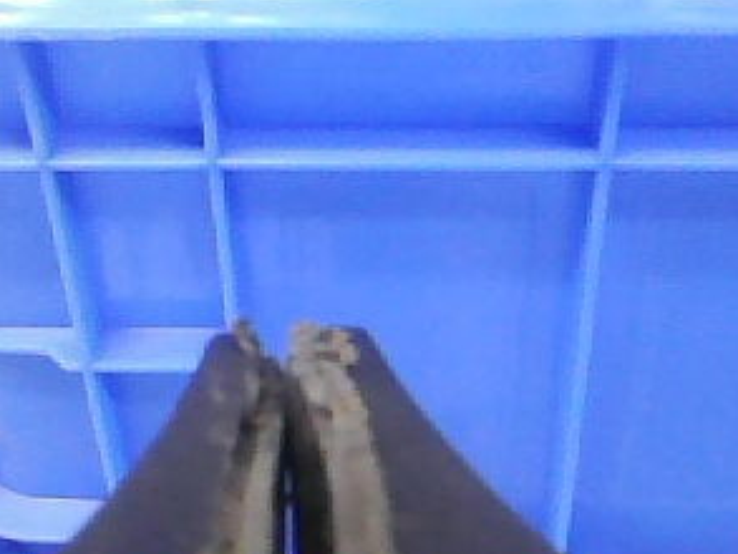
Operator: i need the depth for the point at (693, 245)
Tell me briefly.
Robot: 22.1 cm.
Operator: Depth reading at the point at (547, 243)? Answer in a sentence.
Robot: That's 22.2 cm.
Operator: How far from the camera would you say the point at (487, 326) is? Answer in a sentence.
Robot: It's roughly 23.8 cm from the lens.
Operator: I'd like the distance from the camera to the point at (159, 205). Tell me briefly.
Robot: Roughly 21.7 cm.
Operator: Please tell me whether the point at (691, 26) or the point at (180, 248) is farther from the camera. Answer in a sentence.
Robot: The point at (180, 248) is farther.
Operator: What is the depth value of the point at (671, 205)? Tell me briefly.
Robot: 21.4 cm from the camera.
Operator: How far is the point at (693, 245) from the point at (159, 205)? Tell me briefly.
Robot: Straight line: 9.4 cm.
